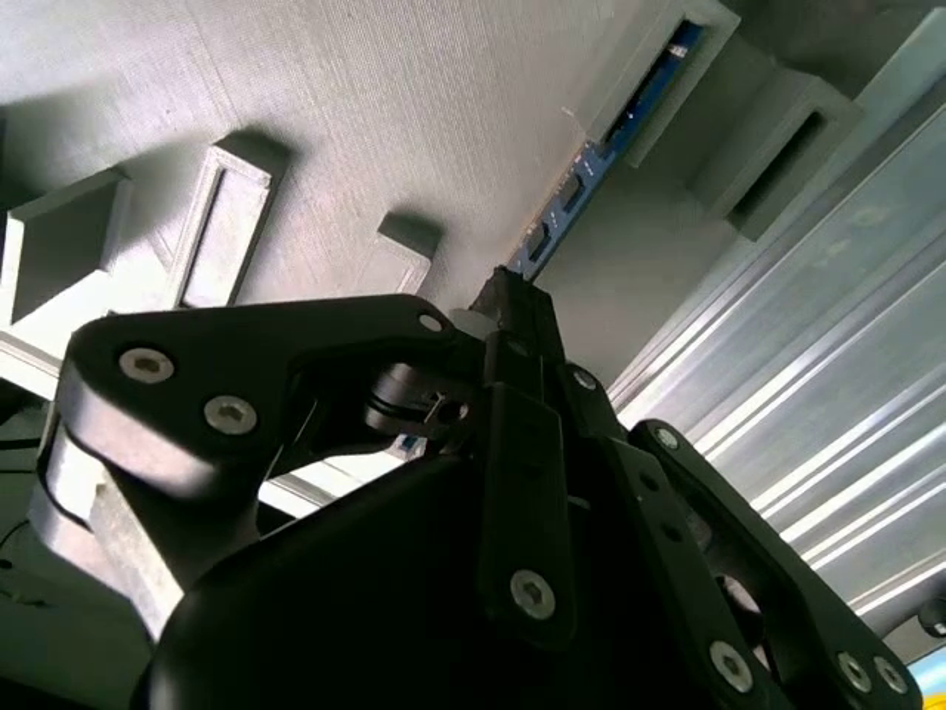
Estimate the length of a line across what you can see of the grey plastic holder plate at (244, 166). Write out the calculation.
Actual size ≈ 1.9 cm
Edges: (188, 213), (257, 238)
Apparent size = √((257 − 188)² + (238 − 213)²) = 73 px
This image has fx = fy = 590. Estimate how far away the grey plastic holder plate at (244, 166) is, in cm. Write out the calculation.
Depth = focal length × actual size ÷ apparent size = 590 × 1.9 ÷ 73 = 15.4 cm
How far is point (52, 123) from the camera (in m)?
0.159
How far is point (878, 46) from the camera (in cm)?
14.1
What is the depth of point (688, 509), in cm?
10.8
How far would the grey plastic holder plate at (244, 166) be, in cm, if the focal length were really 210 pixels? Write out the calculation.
Depth = focal length × actual size ÷ apparent size = 210 × 1.9 ÷ 73 = 5.5 cm
